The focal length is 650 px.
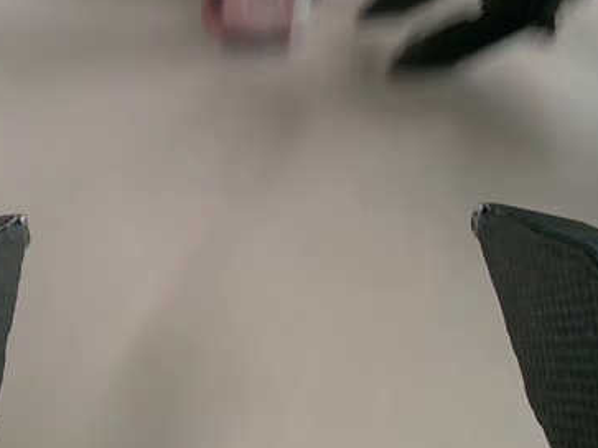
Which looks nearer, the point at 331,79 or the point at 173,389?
the point at 173,389

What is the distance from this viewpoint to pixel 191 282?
22.9cm

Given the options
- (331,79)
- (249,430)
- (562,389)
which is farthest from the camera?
(331,79)

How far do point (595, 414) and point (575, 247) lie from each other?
0.061 feet

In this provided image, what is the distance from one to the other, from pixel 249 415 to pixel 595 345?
13.1 centimetres

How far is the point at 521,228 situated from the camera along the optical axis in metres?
0.09

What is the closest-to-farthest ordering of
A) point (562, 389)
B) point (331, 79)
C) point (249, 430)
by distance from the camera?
point (562, 389), point (249, 430), point (331, 79)

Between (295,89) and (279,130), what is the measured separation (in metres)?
0.04

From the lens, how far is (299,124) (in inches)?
12.76

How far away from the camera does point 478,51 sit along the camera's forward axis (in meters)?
0.36

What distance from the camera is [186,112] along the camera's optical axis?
31.8 centimetres

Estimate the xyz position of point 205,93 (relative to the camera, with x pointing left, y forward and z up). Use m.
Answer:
(0.049, 0.335, 0.069)

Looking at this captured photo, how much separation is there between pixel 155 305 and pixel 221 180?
0.258ft

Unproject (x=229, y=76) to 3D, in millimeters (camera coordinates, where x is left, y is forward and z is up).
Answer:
(38, 352, 81)

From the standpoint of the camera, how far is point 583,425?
3.15 inches

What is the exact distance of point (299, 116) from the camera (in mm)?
330

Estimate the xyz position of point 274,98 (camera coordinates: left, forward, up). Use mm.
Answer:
(13, 341, 67)

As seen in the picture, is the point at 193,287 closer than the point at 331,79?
Yes

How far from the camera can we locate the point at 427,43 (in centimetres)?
36.3

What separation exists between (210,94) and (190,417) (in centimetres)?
19.3

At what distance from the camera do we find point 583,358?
3.14 inches

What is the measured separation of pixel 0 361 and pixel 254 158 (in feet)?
0.71
